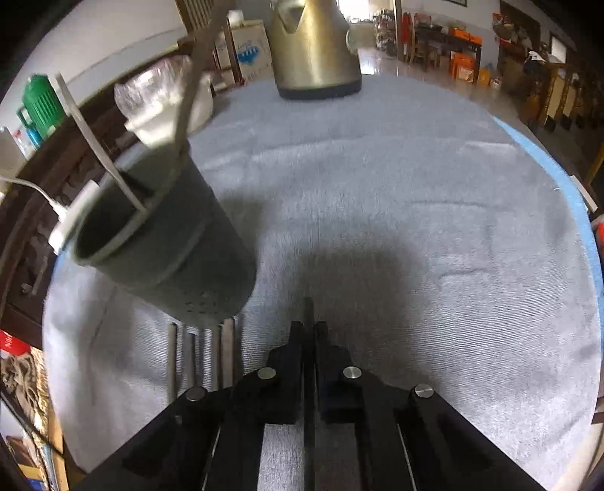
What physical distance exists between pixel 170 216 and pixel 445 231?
0.589 ft

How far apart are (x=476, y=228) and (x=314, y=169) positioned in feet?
0.524

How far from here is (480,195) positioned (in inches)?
6.65

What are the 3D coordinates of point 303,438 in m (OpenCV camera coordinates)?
(-0.001, 0.098, 0.105)

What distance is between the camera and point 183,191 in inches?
3.17

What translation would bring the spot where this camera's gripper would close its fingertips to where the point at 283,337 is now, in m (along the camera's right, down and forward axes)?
(-0.015, 0.007, 0.009)

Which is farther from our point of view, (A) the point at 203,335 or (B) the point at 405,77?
(B) the point at 405,77

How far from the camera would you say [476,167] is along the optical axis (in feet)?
0.617

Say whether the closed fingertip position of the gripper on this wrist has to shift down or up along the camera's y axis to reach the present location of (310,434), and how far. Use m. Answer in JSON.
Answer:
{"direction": "down", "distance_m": 0.058}

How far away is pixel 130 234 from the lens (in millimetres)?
64

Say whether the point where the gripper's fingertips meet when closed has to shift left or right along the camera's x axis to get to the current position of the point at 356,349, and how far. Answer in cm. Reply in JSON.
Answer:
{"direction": "right", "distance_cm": 2.8}

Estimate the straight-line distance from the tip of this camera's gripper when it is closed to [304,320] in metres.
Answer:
0.012

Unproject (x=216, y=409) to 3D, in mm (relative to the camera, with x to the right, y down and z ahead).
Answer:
(-29, 47, 62)

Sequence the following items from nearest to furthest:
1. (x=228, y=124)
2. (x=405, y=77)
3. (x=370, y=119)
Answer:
1. (x=370, y=119)
2. (x=228, y=124)
3. (x=405, y=77)

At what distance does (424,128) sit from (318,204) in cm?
19.8

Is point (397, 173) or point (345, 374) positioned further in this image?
point (397, 173)

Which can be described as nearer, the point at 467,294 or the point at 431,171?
the point at 467,294

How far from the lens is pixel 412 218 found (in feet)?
0.548

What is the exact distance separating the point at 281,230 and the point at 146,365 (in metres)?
0.156

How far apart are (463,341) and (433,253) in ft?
0.217

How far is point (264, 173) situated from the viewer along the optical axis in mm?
221

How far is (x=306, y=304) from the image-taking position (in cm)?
14.4

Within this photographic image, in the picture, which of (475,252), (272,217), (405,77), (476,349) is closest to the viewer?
(476,349)

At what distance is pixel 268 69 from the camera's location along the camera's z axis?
1669 mm

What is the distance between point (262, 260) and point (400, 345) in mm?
111

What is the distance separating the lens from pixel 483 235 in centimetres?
14.8

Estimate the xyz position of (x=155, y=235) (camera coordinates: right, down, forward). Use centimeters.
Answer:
(-5.8, -1.2, 7.5)
